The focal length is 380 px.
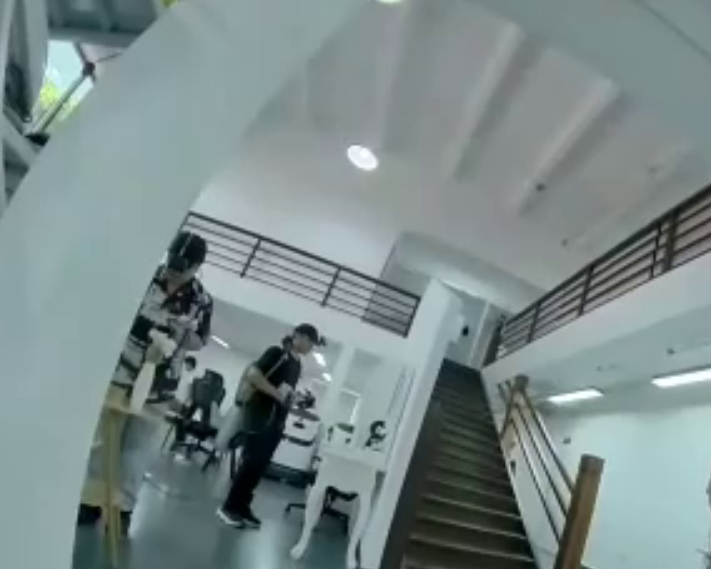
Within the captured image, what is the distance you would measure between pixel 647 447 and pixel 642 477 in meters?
0.36

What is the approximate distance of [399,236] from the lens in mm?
7683

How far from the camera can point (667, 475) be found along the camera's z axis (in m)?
2.48

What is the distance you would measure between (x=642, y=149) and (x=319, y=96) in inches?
219.28

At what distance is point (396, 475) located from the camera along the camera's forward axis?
89.70 inches

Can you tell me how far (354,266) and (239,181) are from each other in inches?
104.61

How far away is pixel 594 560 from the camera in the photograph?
9.283 ft

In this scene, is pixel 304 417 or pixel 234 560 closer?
pixel 234 560

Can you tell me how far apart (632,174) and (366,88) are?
4.67 metres

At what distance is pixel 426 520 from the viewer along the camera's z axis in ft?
8.74

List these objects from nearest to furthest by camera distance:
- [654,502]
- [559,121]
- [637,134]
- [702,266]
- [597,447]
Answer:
[702,266], [654,502], [597,447], [637,134], [559,121]

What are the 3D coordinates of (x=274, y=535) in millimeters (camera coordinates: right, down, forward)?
(-773, 1812, 2655)

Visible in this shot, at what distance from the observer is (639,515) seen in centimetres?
254.5

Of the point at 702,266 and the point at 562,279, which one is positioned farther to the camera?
the point at 562,279

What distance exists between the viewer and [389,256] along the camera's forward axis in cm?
753.4

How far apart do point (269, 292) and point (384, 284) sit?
1957mm

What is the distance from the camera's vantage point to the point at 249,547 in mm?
2262

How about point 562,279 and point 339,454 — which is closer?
point 339,454

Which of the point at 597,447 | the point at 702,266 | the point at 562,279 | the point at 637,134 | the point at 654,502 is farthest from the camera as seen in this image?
the point at 562,279

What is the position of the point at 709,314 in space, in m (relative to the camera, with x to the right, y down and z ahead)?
(2.340, 0.024, 1.851)

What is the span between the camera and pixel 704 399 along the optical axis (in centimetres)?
246.7

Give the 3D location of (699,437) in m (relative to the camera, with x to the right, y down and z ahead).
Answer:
(3.124, 1.264, 2.301)

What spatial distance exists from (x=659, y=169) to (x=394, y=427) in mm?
5693
